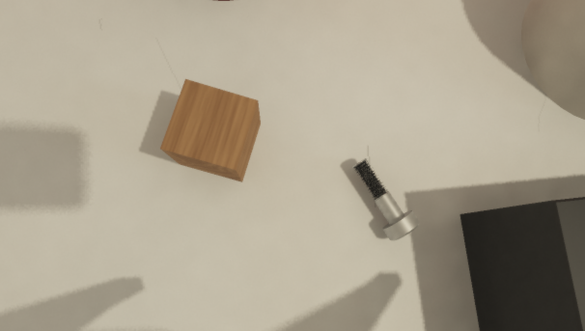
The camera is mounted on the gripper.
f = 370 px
(1) Estimate the real-world distance between the spot at pixel column 460, row 3 and the spot at pixel column 318, row 14. Answer in inches. Answer in a sentence.
Solution: In the real scene, the spot at pixel column 460, row 3 and the spot at pixel column 318, row 14 are separated by 3 inches, point to point.
(2) Could you estimate how far the spot at pixel column 149, row 207 is from the camera? Answer in inches. Answer in a sentence.
Solution: The camera sees the spot at pixel column 149, row 207 at a depth of 6 inches.
(3) Measure the bolt located at column 387, row 205 to the block located at column 212, row 130, straight line. Answer in inches. Answer in a sentence.
Solution: The bolt located at column 387, row 205 and the block located at column 212, row 130 are 3 inches apart.
